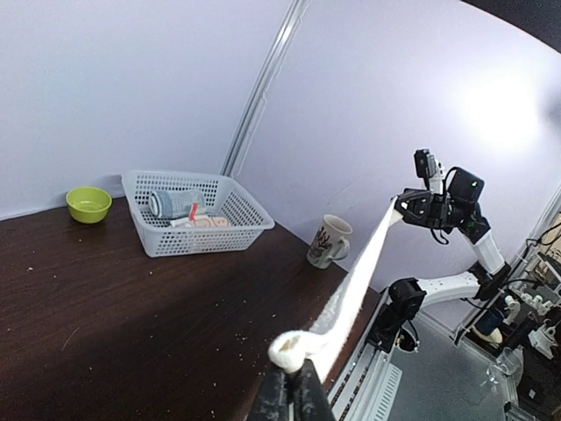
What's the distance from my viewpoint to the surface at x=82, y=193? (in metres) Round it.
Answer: approximately 0.60 metres
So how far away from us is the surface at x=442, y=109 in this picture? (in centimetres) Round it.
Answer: approximately 74 centimetres
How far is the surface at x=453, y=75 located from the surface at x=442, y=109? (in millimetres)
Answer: approximately 111 millimetres
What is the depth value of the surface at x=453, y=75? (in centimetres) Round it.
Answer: approximately 70 centimetres
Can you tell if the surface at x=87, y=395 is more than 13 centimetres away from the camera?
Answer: yep
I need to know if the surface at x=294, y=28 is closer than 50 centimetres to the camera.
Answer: nope
